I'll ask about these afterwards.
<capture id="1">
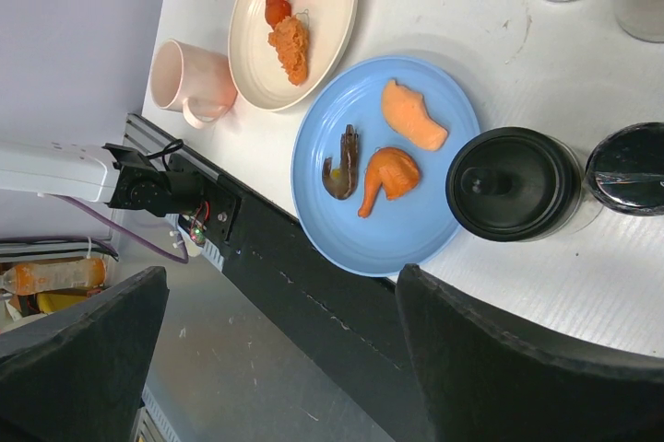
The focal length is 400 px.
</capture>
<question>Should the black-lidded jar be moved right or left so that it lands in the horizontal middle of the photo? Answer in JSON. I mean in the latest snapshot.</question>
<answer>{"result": "left"}</answer>
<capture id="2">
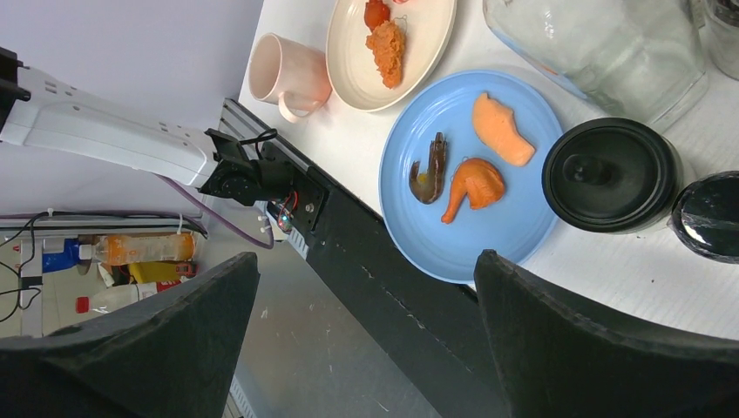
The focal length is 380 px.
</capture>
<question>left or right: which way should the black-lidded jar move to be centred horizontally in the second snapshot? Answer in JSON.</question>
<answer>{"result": "left"}</answer>
